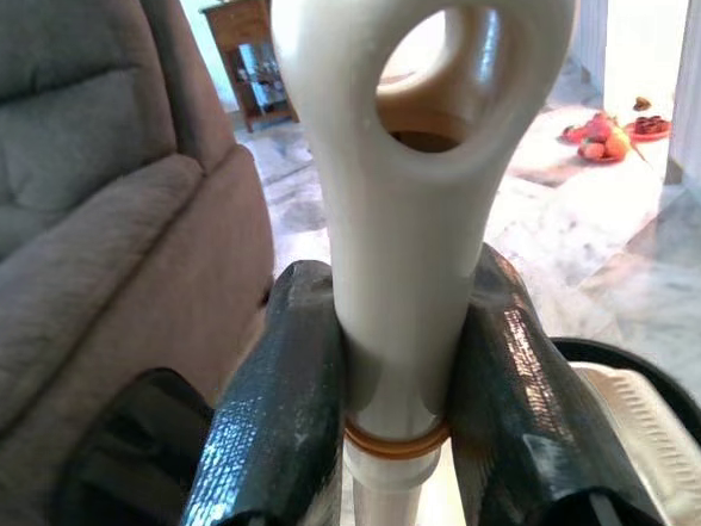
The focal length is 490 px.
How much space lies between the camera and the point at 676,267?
1136mm

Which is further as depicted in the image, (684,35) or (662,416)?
(684,35)

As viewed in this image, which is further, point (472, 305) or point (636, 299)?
point (636, 299)

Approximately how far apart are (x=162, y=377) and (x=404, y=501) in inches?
31.11

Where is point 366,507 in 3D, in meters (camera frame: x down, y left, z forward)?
(0.060, -0.004, 0.119)

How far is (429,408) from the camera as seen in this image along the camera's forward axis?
0.274 ft

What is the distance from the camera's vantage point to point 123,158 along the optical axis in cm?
92.8

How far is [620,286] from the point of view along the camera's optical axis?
3.723 ft

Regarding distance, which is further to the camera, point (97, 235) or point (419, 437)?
point (97, 235)

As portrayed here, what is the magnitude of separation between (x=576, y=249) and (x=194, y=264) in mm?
961

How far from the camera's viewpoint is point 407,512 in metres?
0.120

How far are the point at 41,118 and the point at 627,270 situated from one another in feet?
4.331

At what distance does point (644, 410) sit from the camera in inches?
15.54

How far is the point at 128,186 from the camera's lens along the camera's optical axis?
886 mm

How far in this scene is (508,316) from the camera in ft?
0.236

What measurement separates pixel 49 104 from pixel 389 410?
3.493ft

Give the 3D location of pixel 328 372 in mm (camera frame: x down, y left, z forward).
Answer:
(15, 3, 66)

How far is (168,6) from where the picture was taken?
1.003 metres

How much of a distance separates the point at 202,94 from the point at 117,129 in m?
0.226

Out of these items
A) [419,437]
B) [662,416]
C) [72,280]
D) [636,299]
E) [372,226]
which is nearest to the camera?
[372,226]

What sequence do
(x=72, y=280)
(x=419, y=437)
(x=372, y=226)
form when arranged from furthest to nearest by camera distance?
(x=72, y=280)
(x=419, y=437)
(x=372, y=226)

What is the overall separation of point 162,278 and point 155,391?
197mm

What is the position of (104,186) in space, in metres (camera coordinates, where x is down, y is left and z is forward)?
(-0.147, 0.474, 0.935)
